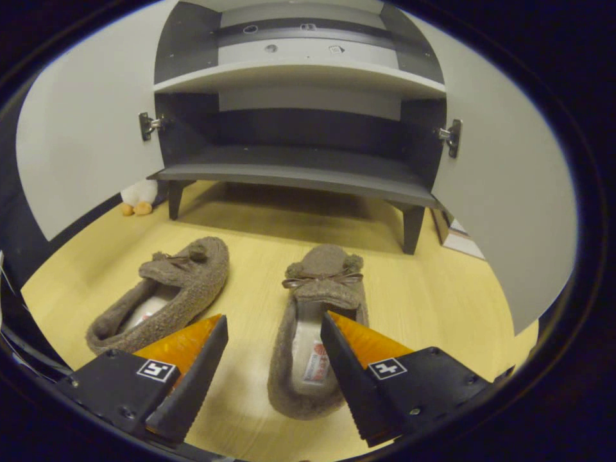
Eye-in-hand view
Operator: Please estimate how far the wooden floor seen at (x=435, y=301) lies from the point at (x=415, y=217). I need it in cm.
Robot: Approximately 14.5 centimeters.
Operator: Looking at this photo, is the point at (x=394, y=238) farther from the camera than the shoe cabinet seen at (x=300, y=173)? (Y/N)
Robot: Y.
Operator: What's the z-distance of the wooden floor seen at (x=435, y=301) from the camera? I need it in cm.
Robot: Approximately 24.0 centimeters.
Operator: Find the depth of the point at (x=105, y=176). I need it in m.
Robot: Approximately 0.168 meters.
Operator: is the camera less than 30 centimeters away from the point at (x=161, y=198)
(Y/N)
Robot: N.
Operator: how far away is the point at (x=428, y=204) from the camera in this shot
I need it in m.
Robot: Approximately 0.243 meters.
